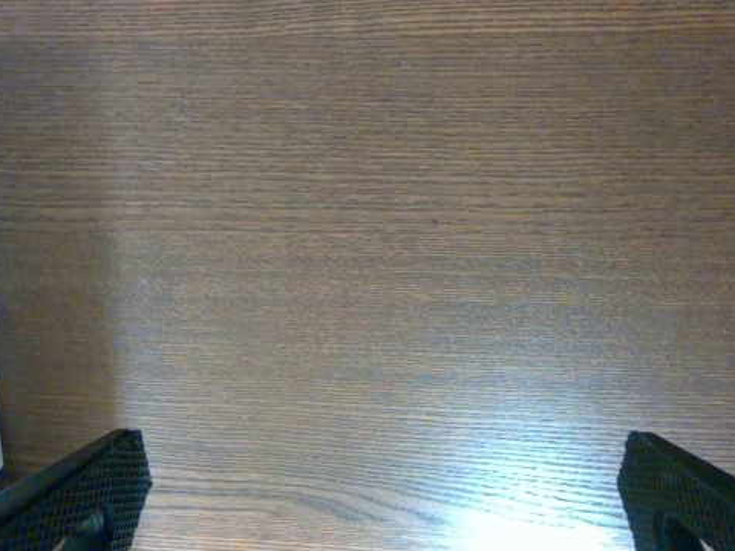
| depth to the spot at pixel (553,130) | 257 mm |
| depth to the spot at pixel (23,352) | 299 mm |
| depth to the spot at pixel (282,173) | 271 mm |
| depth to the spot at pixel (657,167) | 254 mm |
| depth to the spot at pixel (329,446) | 290 mm |
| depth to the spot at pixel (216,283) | 283 mm |
